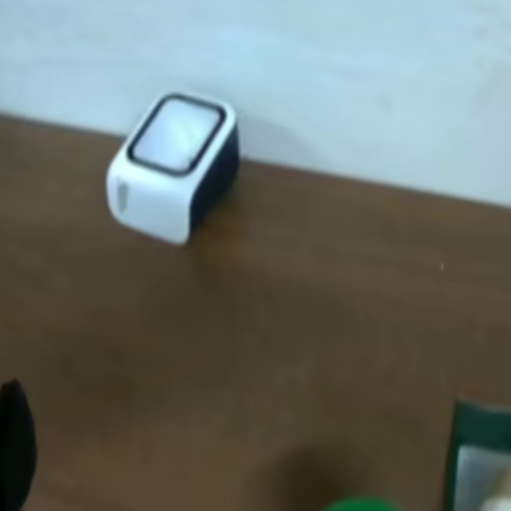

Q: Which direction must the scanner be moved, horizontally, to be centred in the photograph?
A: right
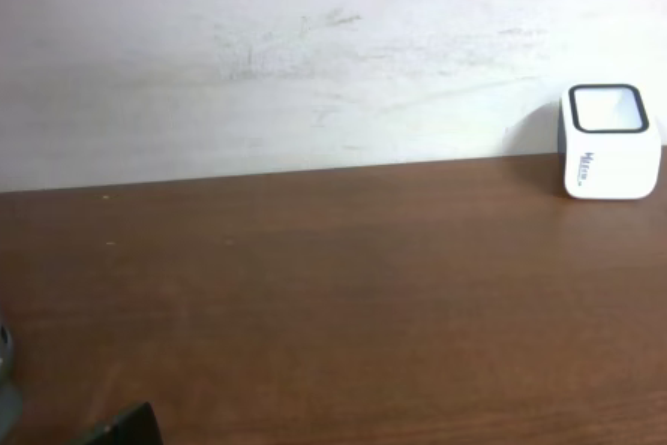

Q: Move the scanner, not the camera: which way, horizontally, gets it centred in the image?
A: left
